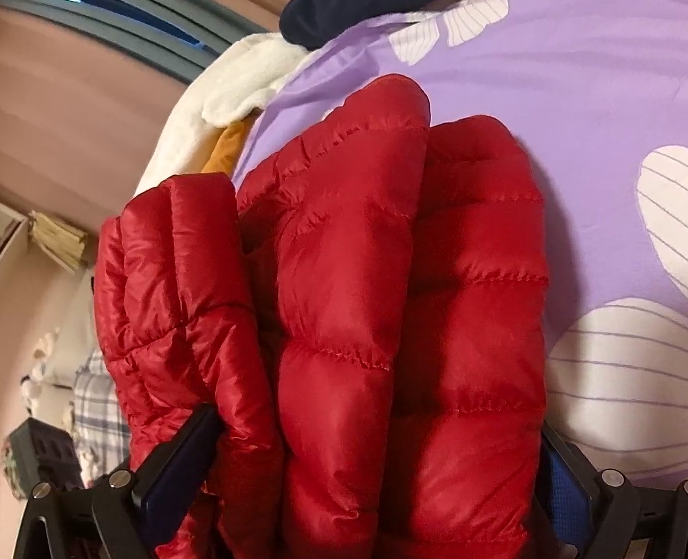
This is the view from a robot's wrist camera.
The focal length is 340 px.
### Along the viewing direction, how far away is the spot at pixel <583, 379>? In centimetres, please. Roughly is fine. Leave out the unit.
8

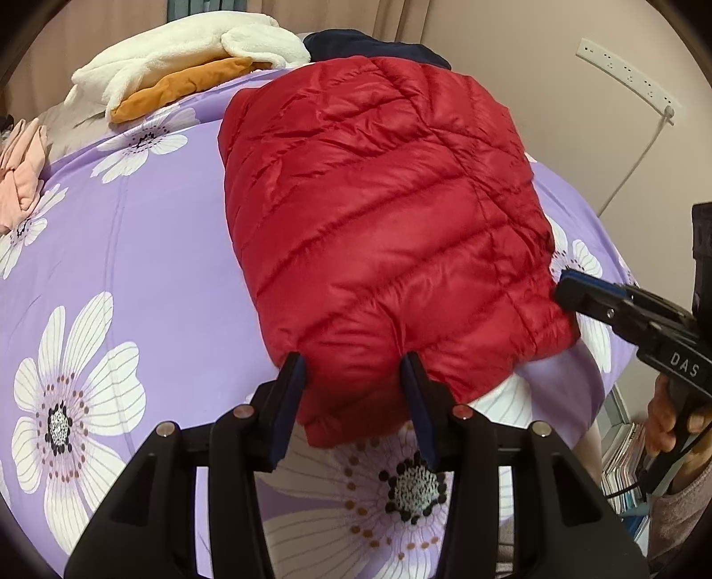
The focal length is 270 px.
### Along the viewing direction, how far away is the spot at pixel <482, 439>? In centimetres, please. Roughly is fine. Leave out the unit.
6

